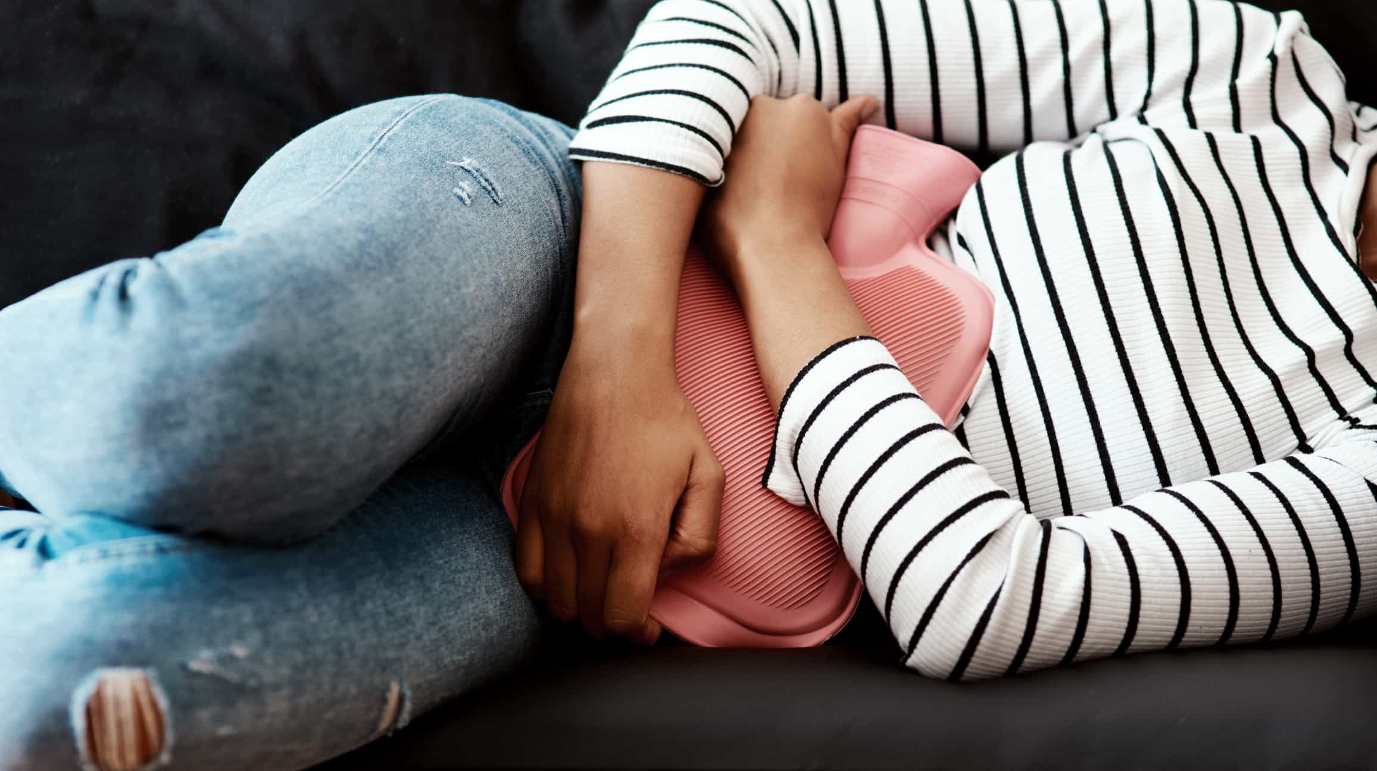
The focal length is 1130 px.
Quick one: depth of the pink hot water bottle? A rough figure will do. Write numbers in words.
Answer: fifty-six centimetres
